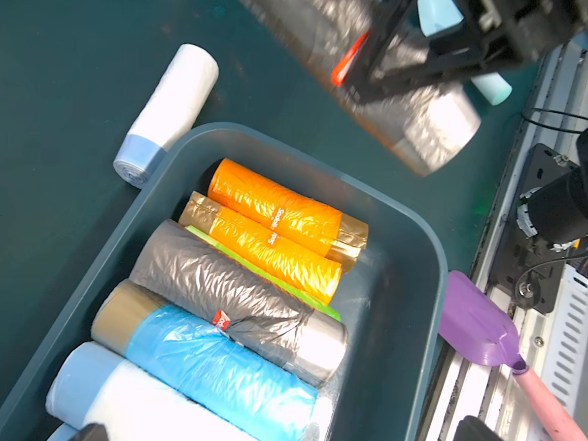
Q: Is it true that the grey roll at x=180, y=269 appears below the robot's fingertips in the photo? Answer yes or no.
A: no
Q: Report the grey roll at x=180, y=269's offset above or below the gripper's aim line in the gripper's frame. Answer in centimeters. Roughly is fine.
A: down: 3 centimeters
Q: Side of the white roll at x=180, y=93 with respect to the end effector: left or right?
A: left
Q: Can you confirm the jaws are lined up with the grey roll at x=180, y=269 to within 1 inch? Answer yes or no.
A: no
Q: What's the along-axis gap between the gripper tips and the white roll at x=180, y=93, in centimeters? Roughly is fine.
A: 30 centimeters
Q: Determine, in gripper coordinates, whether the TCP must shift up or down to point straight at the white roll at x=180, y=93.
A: up
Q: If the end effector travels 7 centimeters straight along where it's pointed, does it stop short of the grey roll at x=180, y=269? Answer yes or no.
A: yes
